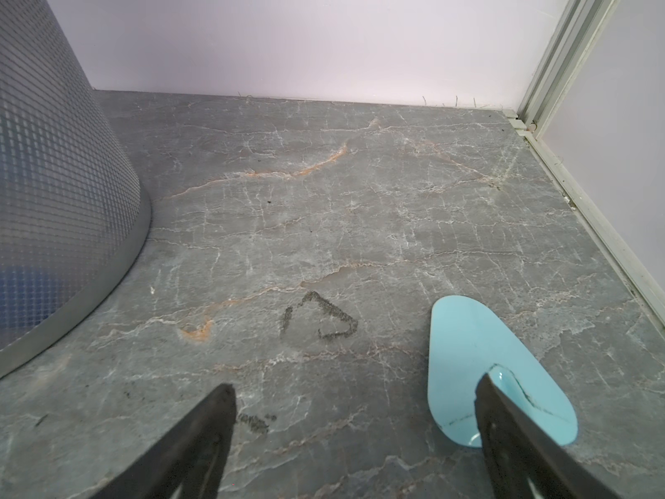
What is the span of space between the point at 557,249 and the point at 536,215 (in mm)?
37

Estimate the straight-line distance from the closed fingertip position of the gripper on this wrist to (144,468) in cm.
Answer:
5.6

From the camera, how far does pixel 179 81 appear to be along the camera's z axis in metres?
0.386

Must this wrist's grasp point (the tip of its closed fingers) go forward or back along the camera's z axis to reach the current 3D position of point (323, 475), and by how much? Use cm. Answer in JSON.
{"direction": "forward", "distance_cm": 4.4}

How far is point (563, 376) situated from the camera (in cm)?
16.1

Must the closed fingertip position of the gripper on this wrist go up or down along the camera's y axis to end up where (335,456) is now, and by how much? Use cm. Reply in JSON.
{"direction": "down", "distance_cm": 4.9}

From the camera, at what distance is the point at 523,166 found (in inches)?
11.28

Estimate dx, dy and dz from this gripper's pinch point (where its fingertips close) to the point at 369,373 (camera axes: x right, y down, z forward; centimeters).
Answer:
(1.5, 2.1, 7.1)

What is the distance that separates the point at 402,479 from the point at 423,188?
8.43 inches

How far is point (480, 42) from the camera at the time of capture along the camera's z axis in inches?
13.70

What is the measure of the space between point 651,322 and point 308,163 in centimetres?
30.1

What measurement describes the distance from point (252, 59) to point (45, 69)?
268mm

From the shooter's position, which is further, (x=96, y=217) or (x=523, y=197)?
(x=523, y=197)

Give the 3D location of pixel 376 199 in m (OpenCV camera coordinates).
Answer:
(0.042, -0.044, 0.257)

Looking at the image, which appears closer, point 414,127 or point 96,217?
point 96,217

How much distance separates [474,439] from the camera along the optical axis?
12.5cm

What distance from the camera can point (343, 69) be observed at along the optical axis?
37.7cm

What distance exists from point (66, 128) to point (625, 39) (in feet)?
1.607

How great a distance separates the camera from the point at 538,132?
1.252 feet

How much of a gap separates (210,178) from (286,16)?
0.727 ft

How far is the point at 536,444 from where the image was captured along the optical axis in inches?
2.44

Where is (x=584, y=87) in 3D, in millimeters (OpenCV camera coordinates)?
(313, -189, 315)

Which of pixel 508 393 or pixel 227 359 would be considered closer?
pixel 508 393

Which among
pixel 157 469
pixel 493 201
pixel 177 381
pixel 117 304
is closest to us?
pixel 157 469

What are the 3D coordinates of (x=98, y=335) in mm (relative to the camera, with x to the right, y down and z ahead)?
(-141, 48, 185)

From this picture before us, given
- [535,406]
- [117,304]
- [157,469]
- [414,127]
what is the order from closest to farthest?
[157,469] → [535,406] → [117,304] → [414,127]

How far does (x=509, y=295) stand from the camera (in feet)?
0.639
